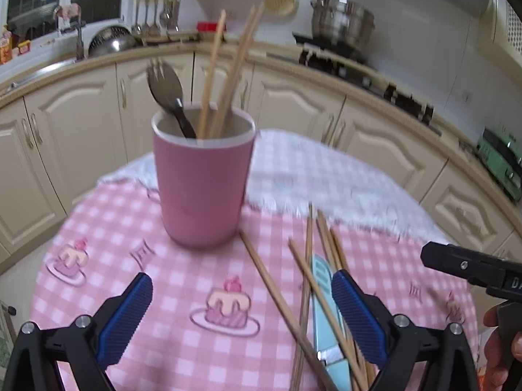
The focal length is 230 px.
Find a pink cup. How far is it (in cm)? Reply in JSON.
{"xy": [201, 175], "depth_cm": 14.9}
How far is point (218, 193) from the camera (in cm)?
16.6
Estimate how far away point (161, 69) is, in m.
0.150
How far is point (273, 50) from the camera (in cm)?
105.7
